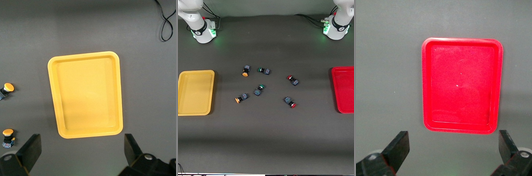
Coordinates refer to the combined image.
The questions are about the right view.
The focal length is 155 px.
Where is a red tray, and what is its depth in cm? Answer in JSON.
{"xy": [461, 84], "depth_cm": 55.0}
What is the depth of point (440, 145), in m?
0.606
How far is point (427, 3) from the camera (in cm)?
50.4
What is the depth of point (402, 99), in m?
0.578
